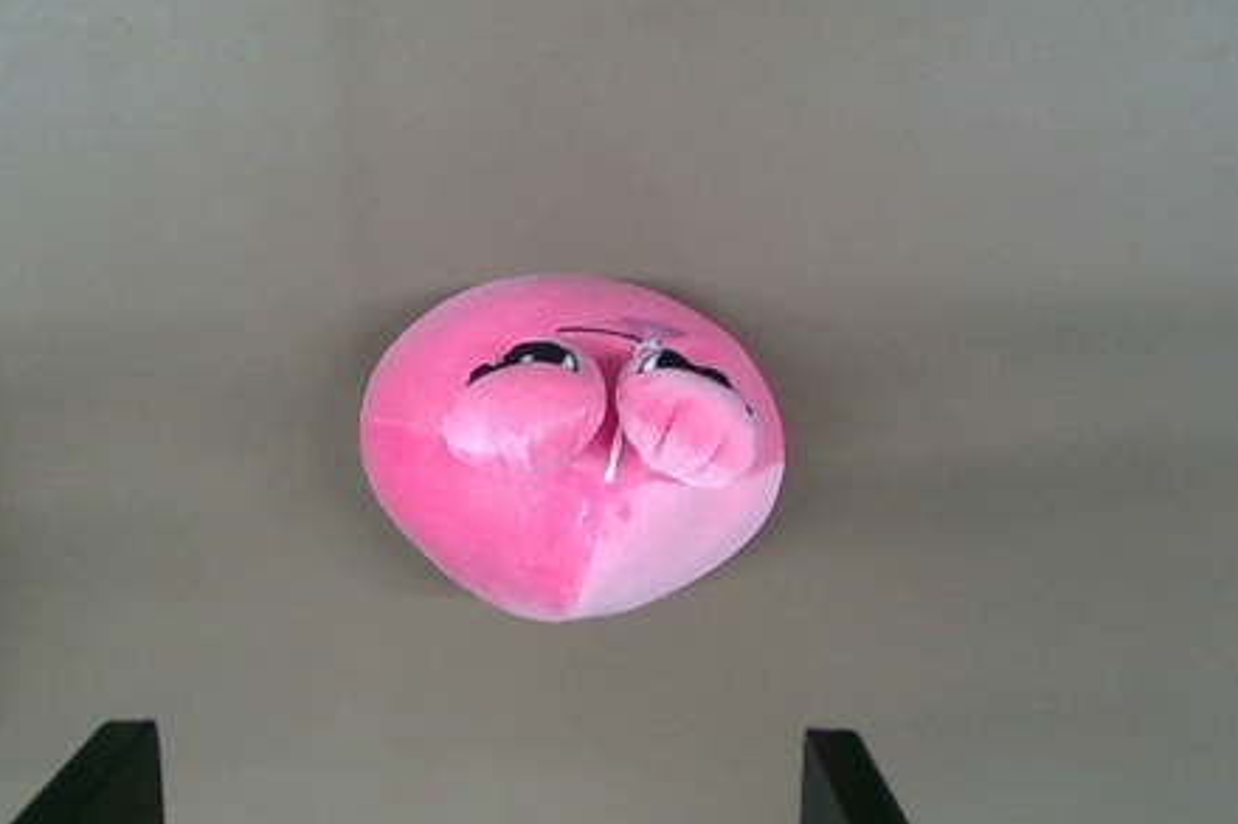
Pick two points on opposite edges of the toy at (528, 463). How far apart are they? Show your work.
Physical span: about 15.9 cm
Endpoints: (407, 533), (734, 346)
Span in pixels = sqrt((734 - 407)^2 + (533 - 346)^2) = 377 px
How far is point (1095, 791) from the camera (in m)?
0.601
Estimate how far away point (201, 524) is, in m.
0.570
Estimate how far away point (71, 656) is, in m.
0.587
